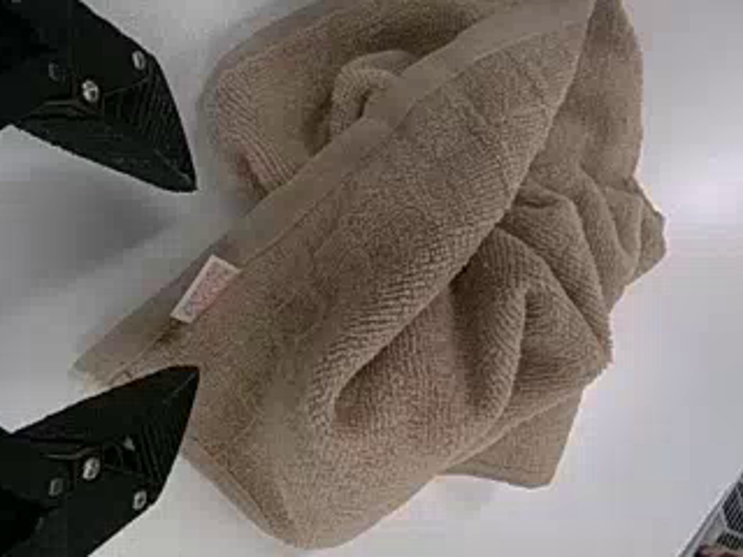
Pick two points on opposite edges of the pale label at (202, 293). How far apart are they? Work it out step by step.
Physical size ≈ 3.0 cm
Endpoints: (183, 321), (226, 260)
Size in pixels = √((226 - 183)² + (321 - 260)²) = 75 px
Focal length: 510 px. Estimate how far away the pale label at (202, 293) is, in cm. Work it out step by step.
Depth = focal length × physical size / size in pixels = 510 × 3.0 / 75 = 20.4 cm
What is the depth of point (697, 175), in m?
0.381
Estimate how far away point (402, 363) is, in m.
0.160
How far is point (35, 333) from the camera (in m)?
0.178
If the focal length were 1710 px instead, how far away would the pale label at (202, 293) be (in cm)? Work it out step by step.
Depth = focal length × physical size / size in pixels = 1710 × 3.0 / 75 = 68.4 cm
